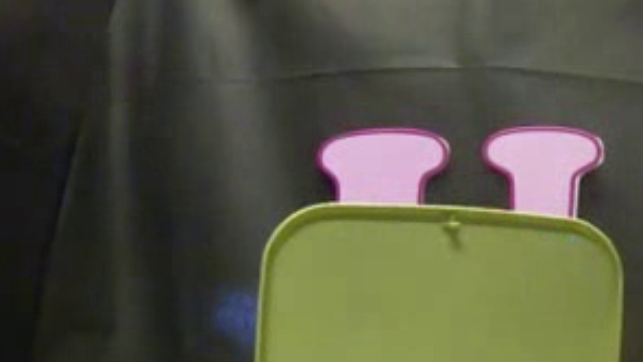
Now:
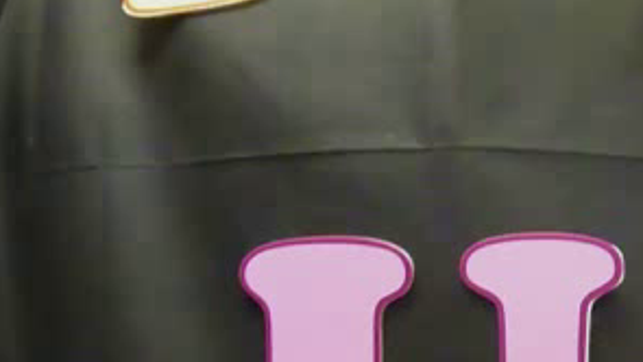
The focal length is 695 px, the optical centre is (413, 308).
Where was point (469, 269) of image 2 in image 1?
[489, 152]
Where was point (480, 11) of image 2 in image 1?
out of view
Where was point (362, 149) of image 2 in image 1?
[414, 70]
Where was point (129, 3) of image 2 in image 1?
out of view
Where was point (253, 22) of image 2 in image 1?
out of view
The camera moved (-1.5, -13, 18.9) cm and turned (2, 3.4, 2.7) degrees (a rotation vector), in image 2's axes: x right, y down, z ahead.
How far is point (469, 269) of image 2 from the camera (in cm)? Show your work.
Same point in image 1: (489, 152)
Lens distortion: too large to triangulate
Depth by eye ≈ 56.6 cm
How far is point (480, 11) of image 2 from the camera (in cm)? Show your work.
Same point in image 1: out of view, so can't triangulate
Depth by eye ≈ 58.8 cm
